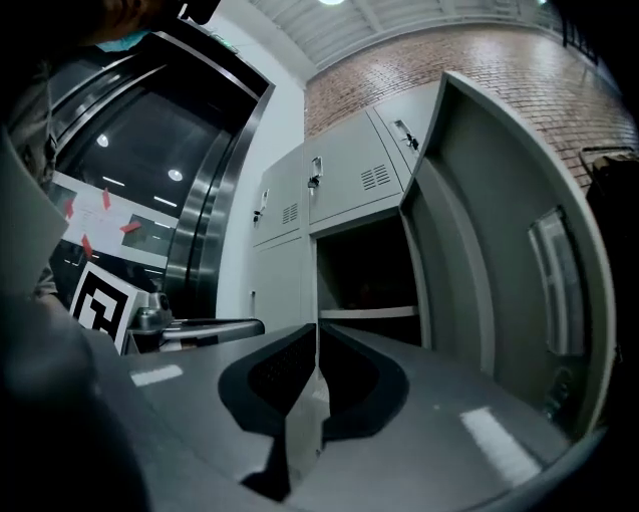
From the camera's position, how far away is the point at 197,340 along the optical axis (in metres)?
0.098

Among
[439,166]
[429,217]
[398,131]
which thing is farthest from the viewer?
[398,131]

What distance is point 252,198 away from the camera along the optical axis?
674 millimetres

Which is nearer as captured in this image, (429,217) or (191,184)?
(429,217)

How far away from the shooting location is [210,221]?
0.484 m

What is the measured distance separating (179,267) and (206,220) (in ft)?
0.806

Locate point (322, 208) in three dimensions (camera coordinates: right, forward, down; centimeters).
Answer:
(0.9, 41.7, -13.5)

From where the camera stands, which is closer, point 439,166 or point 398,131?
point 439,166

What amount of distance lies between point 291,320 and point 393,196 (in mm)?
396

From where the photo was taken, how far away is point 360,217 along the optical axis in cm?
34.3

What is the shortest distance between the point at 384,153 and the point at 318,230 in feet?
0.917

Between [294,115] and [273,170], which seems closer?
[273,170]

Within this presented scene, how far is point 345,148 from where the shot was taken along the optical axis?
42.3 centimetres

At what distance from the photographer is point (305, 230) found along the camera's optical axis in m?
0.433

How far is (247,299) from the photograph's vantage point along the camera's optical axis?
520mm

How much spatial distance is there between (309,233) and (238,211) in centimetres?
39.5

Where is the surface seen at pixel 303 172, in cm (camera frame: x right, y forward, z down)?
(-5.9, 51.1, -30.8)

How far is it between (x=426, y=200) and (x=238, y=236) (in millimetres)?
635

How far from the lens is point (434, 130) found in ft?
0.402

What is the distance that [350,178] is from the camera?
1.264 ft

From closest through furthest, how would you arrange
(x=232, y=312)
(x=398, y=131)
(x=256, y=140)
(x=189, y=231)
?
(x=398, y=131) → (x=232, y=312) → (x=189, y=231) → (x=256, y=140)

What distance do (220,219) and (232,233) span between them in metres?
0.074

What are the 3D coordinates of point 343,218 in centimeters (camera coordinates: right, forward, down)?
(6.0, 36.8, -9.4)
